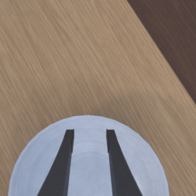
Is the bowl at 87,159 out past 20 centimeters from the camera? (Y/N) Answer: Y.
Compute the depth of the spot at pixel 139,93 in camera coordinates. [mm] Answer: 268 millimeters.
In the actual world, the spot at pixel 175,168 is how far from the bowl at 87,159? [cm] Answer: 11 centimeters.
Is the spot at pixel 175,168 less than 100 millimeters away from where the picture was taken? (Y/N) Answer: N.
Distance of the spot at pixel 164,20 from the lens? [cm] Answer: 120 centimeters.
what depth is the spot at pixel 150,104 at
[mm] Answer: 265 millimeters.
